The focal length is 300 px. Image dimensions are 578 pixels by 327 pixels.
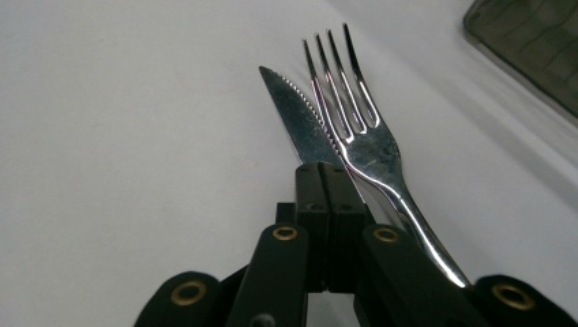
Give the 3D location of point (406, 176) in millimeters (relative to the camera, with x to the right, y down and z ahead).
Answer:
(45, 5, 113)

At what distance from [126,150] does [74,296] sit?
2.19 inches

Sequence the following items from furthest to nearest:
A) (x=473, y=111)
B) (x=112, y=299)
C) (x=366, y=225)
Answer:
1. (x=473, y=111)
2. (x=112, y=299)
3. (x=366, y=225)

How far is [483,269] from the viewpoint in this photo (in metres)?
0.101

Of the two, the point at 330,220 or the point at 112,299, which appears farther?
the point at 112,299

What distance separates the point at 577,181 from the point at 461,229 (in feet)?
0.156

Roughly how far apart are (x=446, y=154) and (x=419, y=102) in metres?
0.025

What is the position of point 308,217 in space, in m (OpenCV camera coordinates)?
(0.005, 0.013, 0.073)

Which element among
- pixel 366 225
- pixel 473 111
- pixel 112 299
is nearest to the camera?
pixel 366 225

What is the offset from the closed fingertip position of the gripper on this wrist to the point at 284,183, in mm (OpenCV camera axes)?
(-10, 1, 2)

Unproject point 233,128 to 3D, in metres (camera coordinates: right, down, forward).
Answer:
(-0.023, -0.014, 0.123)

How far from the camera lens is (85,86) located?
0.440 ft

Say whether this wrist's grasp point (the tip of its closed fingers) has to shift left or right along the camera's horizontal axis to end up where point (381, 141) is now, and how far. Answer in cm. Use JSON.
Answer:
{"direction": "right", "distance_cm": 2.8}

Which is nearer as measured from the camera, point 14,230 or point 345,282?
point 345,282

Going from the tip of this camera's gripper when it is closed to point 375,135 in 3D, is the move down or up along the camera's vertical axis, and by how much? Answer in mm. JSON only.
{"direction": "up", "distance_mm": 18}

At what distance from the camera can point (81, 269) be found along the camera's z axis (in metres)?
0.105

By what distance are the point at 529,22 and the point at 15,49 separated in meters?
0.227

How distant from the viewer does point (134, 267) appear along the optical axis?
0.104 metres

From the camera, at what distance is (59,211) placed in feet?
0.371

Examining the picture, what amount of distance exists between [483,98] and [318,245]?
0.333 ft

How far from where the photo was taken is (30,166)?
0.121 metres

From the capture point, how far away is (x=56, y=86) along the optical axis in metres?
0.135

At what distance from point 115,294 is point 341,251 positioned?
8.2cm

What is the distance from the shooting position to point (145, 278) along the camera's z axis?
10.3 cm

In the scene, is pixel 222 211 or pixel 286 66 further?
pixel 286 66

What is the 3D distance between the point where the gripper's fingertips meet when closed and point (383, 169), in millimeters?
27

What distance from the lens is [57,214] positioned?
113mm
